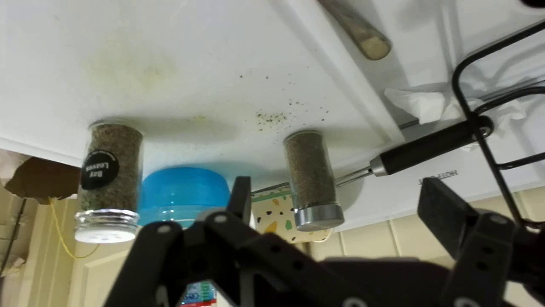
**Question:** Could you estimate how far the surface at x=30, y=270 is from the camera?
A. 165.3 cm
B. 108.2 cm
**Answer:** B.

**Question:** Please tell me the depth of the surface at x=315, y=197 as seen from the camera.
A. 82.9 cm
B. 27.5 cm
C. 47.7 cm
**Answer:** B.

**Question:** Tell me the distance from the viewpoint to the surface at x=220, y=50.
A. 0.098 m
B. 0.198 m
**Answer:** B.

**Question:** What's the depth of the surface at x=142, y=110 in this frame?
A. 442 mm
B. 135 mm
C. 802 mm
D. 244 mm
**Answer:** D.

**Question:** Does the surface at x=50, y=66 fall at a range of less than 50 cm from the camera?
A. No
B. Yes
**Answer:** B.

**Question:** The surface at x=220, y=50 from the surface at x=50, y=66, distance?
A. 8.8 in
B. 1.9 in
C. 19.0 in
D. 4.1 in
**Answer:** D.

